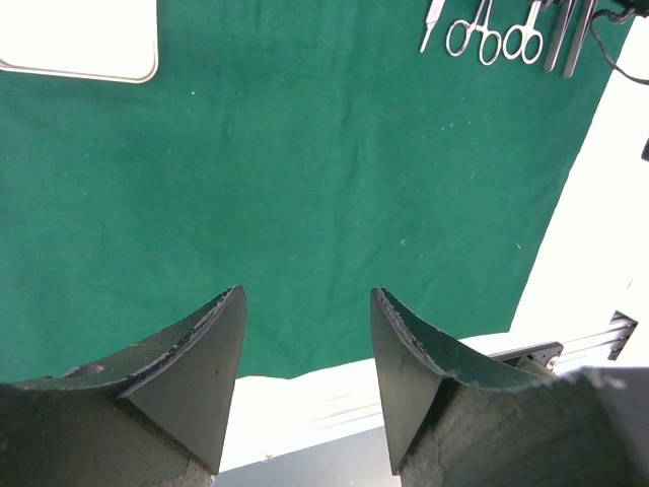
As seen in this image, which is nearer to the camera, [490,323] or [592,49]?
[592,49]

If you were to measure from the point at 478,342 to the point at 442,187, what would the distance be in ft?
0.87

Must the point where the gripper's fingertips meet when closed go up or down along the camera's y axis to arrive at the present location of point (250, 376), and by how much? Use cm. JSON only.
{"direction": "down", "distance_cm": 11.5}

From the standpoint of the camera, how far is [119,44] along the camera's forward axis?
24.2 cm

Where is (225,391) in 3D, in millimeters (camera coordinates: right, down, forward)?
(-29, 43, 119)

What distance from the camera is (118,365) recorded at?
0.253ft

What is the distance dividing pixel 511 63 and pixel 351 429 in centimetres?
46.1

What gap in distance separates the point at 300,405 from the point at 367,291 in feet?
0.52

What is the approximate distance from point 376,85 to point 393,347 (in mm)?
278

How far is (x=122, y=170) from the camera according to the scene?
274mm

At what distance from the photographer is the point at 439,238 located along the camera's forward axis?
43.6 centimetres

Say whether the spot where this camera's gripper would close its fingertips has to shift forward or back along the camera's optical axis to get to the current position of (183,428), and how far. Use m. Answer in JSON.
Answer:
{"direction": "back", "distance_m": 0.066}

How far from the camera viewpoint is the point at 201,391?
9.5 centimetres

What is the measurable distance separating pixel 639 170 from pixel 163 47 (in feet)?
2.03

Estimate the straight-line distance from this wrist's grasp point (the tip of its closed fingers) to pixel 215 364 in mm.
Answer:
50

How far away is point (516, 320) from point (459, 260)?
0.626 feet

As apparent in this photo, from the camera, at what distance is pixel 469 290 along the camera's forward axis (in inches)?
19.57

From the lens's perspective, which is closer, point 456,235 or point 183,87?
point 183,87

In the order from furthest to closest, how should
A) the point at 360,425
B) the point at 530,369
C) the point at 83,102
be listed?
the point at 530,369 → the point at 360,425 → the point at 83,102

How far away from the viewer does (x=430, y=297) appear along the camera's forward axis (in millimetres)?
472

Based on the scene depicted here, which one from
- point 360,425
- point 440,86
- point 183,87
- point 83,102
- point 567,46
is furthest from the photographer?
point 360,425

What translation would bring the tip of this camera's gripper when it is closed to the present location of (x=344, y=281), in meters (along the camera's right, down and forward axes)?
(0.027, 0.017, 0.254)

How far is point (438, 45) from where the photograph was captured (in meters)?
0.34

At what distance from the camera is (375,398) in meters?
0.51

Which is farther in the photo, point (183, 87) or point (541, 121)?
point (541, 121)

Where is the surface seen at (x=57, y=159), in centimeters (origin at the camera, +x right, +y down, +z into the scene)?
(-17.1, -5.7, 25.5)

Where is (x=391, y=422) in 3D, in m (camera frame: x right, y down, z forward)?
(0.019, 0.047, 0.106)
